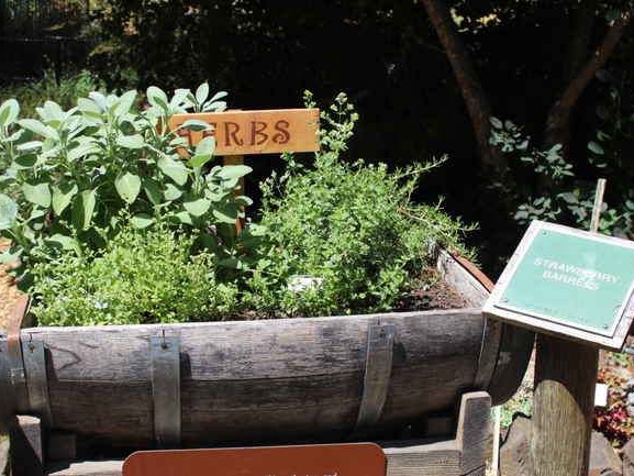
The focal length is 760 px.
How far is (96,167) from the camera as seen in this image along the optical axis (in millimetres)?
2311

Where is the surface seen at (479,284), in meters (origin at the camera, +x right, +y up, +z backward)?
(0.50, -0.14, -2.33)

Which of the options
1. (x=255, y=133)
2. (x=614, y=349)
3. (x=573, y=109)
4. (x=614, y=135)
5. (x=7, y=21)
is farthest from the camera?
(x=7, y=21)

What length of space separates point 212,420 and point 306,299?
423 millimetres

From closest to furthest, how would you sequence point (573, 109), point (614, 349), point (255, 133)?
1. point (614, 349)
2. point (255, 133)
3. point (573, 109)

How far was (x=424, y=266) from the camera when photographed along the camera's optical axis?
2.56 m

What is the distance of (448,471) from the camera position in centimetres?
216

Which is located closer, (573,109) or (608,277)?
(608,277)

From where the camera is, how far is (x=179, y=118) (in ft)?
8.31

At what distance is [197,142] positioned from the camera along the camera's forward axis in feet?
8.72

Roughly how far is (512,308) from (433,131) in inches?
118

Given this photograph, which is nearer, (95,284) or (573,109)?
(95,284)

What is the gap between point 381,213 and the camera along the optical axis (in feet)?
7.37

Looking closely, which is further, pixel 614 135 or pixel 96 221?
pixel 614 135

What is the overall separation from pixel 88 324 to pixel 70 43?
851 centimetres

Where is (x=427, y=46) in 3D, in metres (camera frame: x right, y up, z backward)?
(0.70, 1.20, -4.76)

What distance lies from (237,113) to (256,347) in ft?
3.31

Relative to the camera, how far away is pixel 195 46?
5.04 metres

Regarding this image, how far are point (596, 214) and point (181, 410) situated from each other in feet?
4.17

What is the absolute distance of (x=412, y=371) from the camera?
2.06 meters

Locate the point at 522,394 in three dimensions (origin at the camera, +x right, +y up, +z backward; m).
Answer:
(1.05, -0.79, -3.86)

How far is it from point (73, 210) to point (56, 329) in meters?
0.44

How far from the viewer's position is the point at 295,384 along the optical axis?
1981 millimetres
